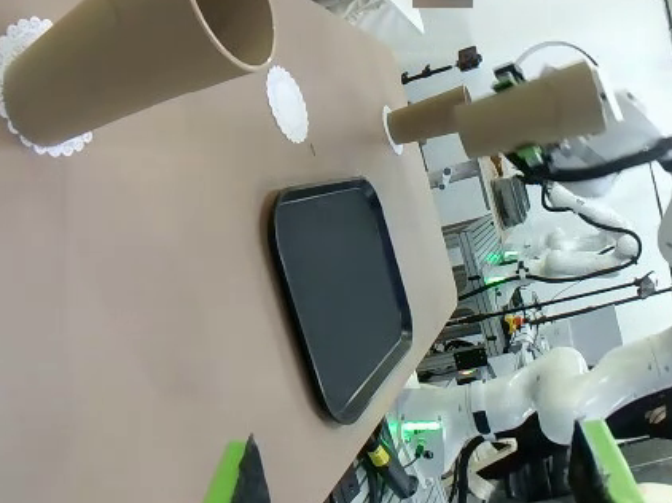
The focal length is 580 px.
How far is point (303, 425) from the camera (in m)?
0.531
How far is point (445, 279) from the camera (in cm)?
124.0
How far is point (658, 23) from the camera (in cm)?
320.1
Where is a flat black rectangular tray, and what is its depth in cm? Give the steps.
Pixel: (341, 298)
Endpoints: (312, 186), (373, 395)
Apparent size = sqrt((373 - 312)^2 + (395 - 186)^2) = 218 px
True size ≈ 26.2 cm
Depth = focal length * true size / apparent size = 580 * 26.2 / 218 = 69.7 cm
